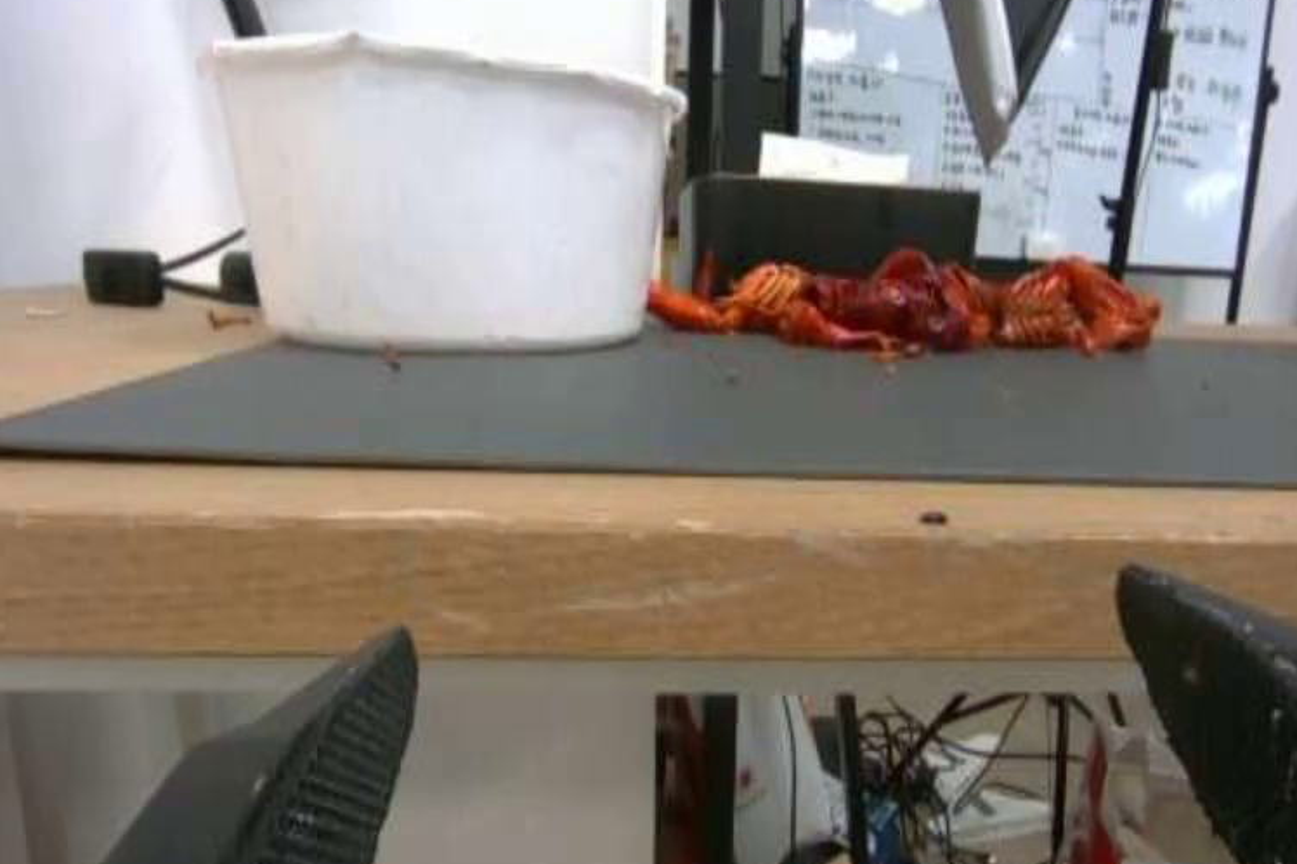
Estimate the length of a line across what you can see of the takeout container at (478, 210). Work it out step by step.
Physical span ≈ 18.4 cm
Edges: (238, 172), (654, 239)
Span in pixels = √((654 − 238)² + (239 − 172)²) = 421 px
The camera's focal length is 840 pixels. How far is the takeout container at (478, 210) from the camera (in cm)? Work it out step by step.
Depth = focal length × physical span / span in pixels = 840 × 18.4 / 421 = 36.7 cm
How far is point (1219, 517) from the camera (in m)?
0.19
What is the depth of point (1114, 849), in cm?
98.4
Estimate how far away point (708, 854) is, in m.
1.10
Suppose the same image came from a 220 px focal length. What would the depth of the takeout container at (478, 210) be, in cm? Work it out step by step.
Depth = focal length × physical span / span in pixels = 220 × 18.4 / 421 = 9.6 cm
